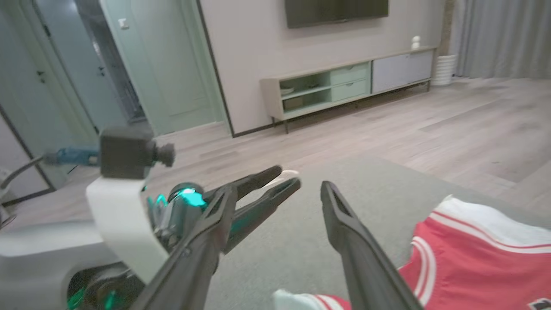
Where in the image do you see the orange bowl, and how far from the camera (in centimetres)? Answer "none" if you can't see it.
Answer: none
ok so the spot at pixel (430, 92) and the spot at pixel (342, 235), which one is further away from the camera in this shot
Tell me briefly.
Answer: The spot at pixel (430, 92) lies farther out.
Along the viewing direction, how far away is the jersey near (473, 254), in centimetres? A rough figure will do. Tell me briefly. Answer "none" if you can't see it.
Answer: The depth is 24 cm.
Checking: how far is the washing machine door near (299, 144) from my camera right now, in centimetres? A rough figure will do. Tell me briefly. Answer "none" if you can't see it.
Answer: none
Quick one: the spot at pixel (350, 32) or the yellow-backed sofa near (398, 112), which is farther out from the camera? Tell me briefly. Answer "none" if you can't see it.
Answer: none
